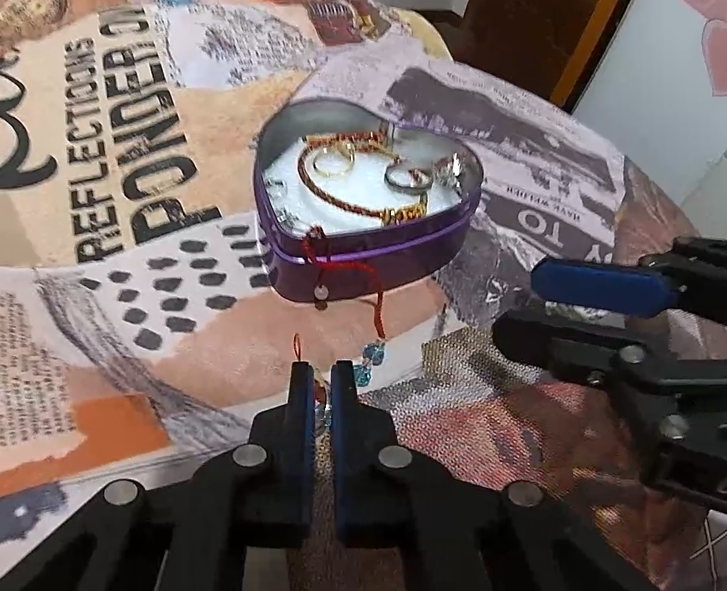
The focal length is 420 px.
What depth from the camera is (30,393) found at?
0.316 feet

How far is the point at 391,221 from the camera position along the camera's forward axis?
0.506 ft

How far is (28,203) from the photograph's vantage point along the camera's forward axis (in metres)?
0.156

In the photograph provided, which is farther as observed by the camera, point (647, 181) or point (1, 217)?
point (647, 181)

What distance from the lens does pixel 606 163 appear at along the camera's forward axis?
264 mm

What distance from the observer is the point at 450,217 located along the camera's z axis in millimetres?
157

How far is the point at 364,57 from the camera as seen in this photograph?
0.932 feet

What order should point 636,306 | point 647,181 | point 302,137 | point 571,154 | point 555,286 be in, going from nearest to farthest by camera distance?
point 636,306 → point 555,286 → point 302,137 → point 571,154 → point 647,181

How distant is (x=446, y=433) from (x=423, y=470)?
64mm

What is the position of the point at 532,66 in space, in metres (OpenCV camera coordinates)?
(0.826, -1.054, 1.634)

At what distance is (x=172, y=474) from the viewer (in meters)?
0.099

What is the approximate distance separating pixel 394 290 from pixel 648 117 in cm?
116.4

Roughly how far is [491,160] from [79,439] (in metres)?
0.240

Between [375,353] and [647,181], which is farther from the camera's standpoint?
[647,181]

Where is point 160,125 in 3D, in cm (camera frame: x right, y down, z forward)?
(-11.6, -9.7, 20.5)

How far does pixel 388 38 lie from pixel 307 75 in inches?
6.44

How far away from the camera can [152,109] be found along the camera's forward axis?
0.209 m

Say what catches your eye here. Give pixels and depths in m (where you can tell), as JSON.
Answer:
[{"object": "beaded bracelet", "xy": [370, 354]}, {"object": "heart tin", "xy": [365, 261], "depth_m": 0.148}]
